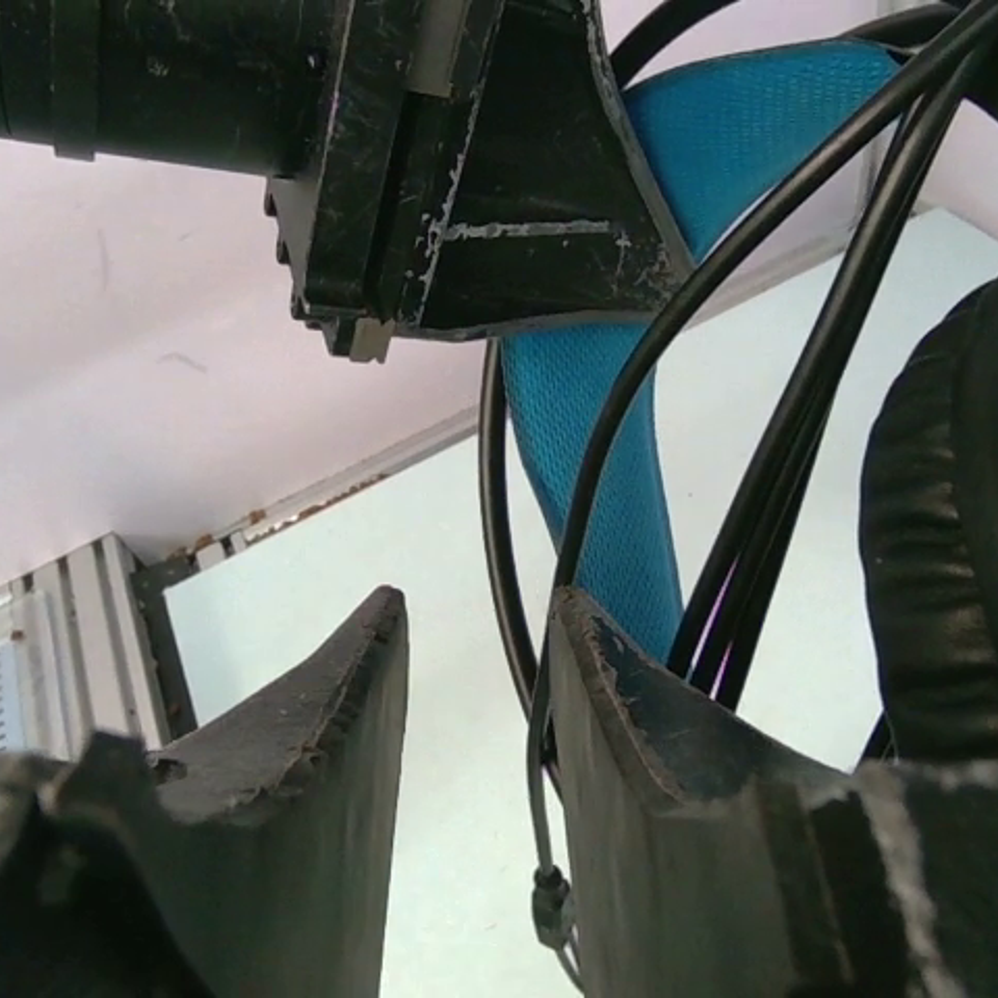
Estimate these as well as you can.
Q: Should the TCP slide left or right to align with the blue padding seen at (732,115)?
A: right
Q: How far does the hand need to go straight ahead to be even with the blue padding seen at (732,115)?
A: 8.8 centimeters
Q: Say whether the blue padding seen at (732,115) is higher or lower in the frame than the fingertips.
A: higher
